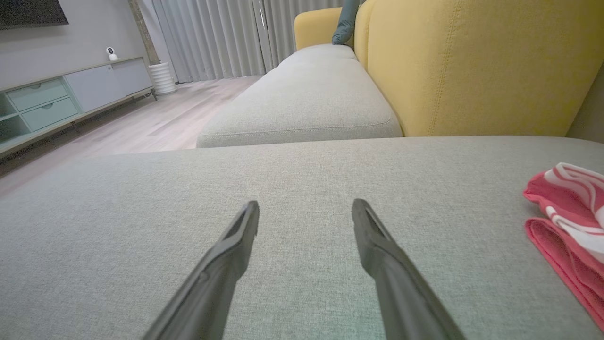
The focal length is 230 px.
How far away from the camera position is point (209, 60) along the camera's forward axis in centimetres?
351.0

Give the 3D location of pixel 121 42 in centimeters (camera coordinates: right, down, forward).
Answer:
(-211.7, -171.9, 262.3)

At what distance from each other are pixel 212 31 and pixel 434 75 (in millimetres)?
3821

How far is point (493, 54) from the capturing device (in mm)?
388

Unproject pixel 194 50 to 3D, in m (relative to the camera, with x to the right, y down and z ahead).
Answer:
(-1.622, -2.075, 3.439)

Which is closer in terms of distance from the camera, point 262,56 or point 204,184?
point 204,184

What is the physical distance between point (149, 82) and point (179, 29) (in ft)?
3.856

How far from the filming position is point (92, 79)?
2.029m

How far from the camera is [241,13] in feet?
10.340

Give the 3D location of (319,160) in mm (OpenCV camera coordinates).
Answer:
(25, -40, 330)

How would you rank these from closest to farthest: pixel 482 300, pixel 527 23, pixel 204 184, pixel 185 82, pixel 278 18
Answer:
pixel 482 300 → pixel 204 184 → pixel 527 23 → pixel 278 18 → pixel 185 82

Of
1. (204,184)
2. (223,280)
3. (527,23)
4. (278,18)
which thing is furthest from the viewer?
(278,18)

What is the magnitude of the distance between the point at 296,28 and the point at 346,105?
7.905ft

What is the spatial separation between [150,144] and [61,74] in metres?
1.105

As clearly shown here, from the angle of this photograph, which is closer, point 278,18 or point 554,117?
point 554,117

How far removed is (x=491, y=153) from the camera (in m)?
0.308

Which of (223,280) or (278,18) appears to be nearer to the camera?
(223,280)

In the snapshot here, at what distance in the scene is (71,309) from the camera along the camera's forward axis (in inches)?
7.19

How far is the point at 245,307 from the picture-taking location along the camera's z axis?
167 mm

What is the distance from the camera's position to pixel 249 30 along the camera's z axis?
3267 millimetres

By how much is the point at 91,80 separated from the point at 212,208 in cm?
271.3

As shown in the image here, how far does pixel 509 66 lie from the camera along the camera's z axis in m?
0.393

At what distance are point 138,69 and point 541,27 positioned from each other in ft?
10.866
